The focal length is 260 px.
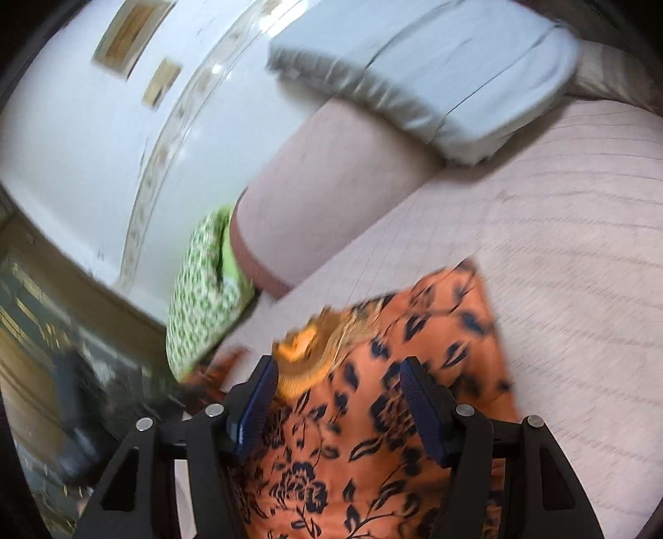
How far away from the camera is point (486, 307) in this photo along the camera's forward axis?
170mm

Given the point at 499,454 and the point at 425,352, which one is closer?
the point at 499,454

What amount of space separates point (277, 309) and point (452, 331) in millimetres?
431

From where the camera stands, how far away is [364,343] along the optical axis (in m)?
0.256

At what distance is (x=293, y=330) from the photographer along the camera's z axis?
1.315 ft

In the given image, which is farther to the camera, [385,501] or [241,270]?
[241,270]

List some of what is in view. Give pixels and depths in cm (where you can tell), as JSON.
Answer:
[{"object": "garment", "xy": [373, 439], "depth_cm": 18.6}, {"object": "bolster", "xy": [331, 187], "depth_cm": 42.3}, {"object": "grey cushion", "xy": [435, 75]}, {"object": "neckline", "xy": [315, 352], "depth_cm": 32.5}, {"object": "white wall", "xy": [83, 125]}]

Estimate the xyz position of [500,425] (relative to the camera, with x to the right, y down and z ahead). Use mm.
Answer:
(57, 46, 66)

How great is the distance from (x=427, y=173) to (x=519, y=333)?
12.13 inches

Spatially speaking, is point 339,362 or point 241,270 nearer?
point 339,362

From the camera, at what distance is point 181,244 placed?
35.03 inches

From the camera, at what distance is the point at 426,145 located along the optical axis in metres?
0.337

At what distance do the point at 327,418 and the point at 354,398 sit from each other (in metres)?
0.040

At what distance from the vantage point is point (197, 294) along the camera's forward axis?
57.7 centimetres

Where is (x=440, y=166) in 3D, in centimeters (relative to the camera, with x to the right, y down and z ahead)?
(17.0, -20.1, 35.5)

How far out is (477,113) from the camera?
192mm

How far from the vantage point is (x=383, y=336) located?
0.797ft

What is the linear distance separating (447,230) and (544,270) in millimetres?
136
